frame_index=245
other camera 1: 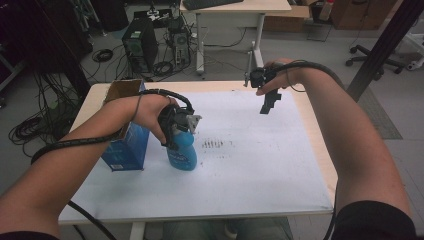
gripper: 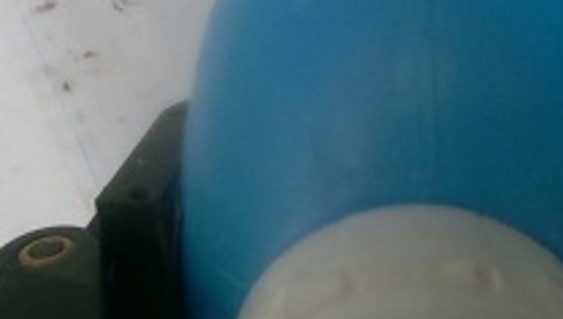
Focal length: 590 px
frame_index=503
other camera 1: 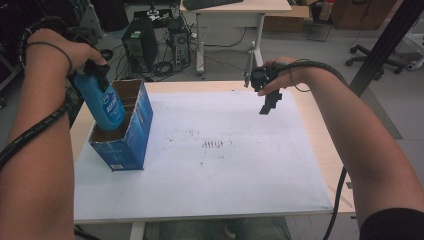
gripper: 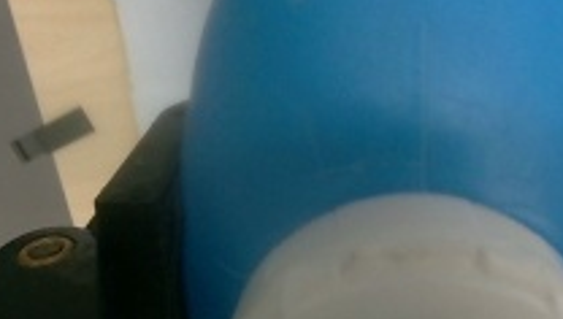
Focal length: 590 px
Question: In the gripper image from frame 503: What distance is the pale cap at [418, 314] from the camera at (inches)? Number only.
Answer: 2.1

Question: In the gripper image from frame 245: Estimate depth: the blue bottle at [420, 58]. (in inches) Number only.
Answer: 2.8

